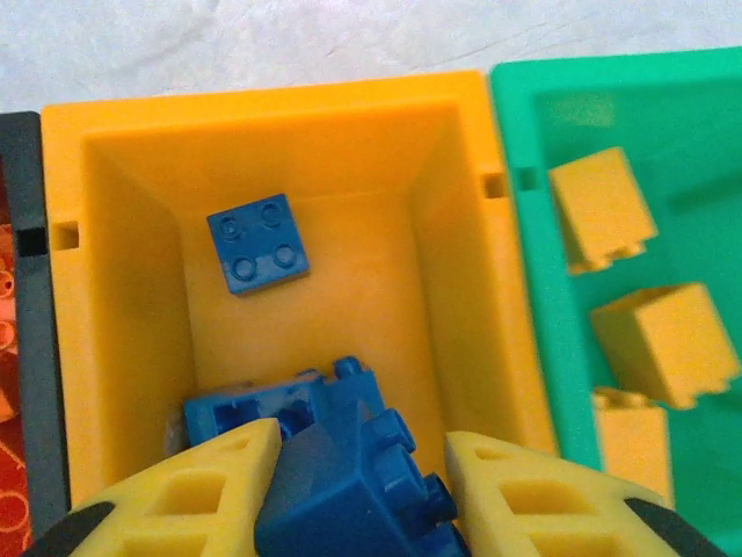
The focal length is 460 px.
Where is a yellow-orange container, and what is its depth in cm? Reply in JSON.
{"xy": [387, 168], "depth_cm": 16.9}
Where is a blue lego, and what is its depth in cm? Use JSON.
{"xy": [256, 238], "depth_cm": 17.1}
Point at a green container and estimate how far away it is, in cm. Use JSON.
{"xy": [666, 107], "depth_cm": 14.9}
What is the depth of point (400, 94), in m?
0.12
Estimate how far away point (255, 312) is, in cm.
18.8
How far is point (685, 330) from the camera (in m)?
0.17
